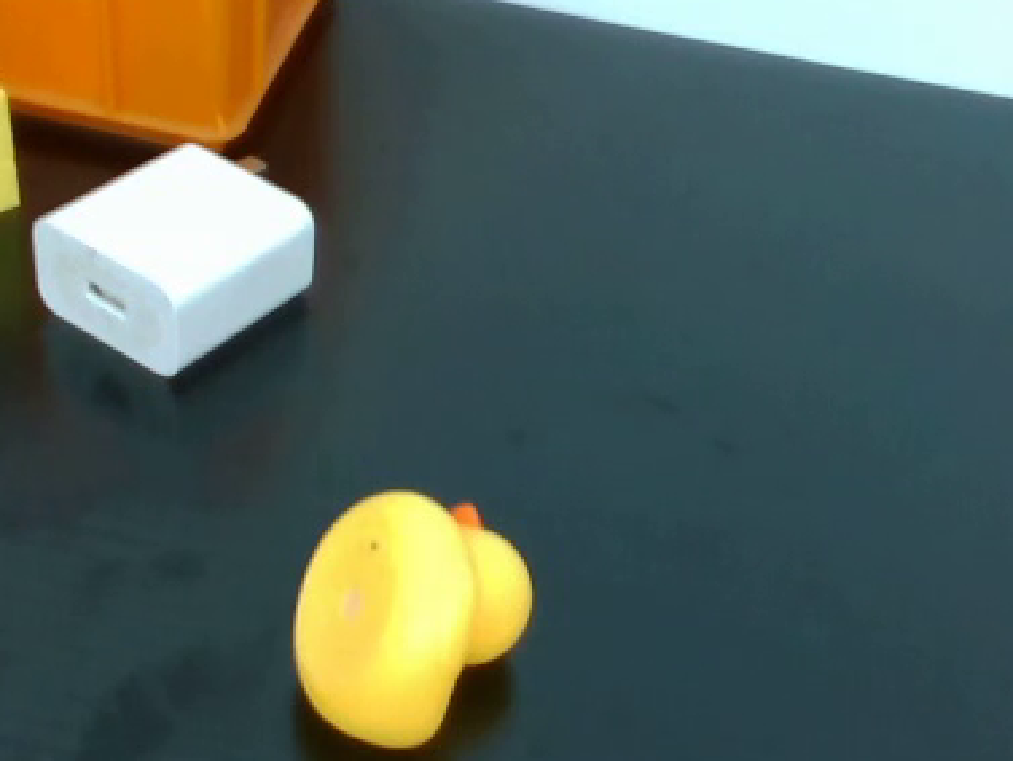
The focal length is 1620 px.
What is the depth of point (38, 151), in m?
0.482
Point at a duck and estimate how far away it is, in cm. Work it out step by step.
Position in the image: (401, 614)
Edges: (312, 709), (482, 522)
Apparent size = √((482 - 312)² + (709 - 522)²) = 253 px
Real size ≈ 5.4 cm
Distance = focal length · real size / apparent size = 1620 · 5.4 / 253 = 34.6 cm
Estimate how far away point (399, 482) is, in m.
0.405
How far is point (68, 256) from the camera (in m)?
0.414
